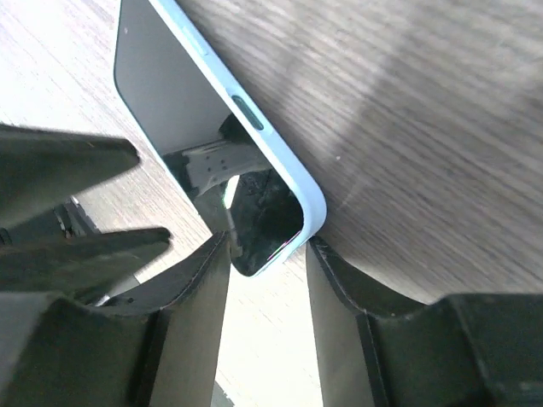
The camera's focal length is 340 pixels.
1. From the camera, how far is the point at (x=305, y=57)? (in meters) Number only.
0.121
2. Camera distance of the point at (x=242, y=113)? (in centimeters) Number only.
13.2
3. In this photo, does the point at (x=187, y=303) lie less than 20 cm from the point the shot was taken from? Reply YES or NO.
YES.
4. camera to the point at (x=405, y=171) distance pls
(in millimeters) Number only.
111
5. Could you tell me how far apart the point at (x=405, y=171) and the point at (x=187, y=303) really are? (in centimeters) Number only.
8.0
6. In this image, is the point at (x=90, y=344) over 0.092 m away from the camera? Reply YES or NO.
NO.
